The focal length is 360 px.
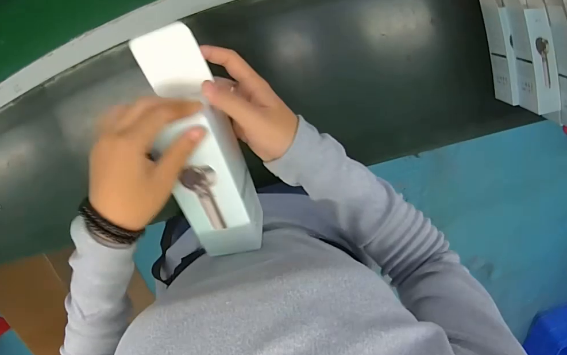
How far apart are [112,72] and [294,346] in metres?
0.48

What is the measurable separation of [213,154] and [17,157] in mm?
473

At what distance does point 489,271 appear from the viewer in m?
1.59

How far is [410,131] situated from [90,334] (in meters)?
0.53

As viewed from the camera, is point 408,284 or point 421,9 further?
point 421,9

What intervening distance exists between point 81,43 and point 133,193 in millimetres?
357

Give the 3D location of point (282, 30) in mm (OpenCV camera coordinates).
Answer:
(8, -221, 505)

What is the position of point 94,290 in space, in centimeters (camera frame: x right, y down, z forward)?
(-16.0, 9.7, 26.2)

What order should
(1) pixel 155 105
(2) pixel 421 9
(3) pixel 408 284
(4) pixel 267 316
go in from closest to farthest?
(4) pixel 267 316 → (1) pixel 155 105 → (3) pixel 408 284 → (2) pixel 421 9

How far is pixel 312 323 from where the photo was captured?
205 millimetres

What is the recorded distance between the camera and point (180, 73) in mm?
303

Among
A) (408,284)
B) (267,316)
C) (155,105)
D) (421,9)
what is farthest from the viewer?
(421,9)

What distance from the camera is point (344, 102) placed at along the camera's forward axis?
54.0 centimetres

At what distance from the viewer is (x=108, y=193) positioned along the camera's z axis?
25.0 cm

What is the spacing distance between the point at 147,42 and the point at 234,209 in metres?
0.17

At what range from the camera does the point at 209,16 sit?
482mm

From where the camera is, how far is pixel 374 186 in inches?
13.31

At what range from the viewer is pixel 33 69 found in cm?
45.7

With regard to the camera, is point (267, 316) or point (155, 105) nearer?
point (267, 316)

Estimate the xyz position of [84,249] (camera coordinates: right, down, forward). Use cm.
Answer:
(-15.9, 5.7, 24.9)

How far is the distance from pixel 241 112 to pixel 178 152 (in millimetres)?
60

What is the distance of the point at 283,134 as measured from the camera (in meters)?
0.29
